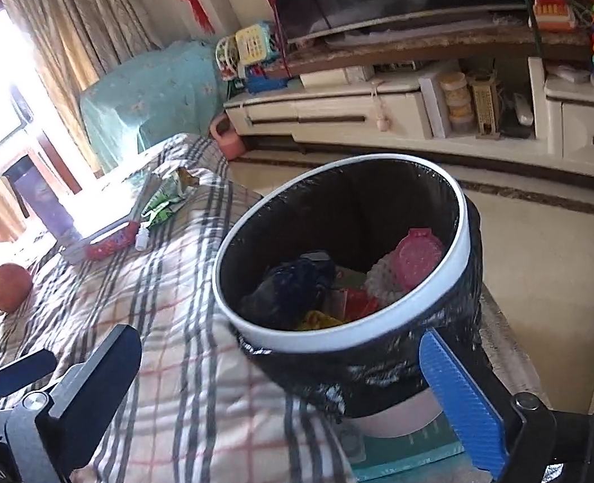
camera to point column 502, row 357 distance pls
Give it in m. Just the number.
Answer: 0.399
camera to point column 358, row 17 distance pls
Give it in m. Just the number.
Answer: 1.119
camera to point column 386, row 31 distance pls
Give it in m. Just the number.
Answer: 1.046
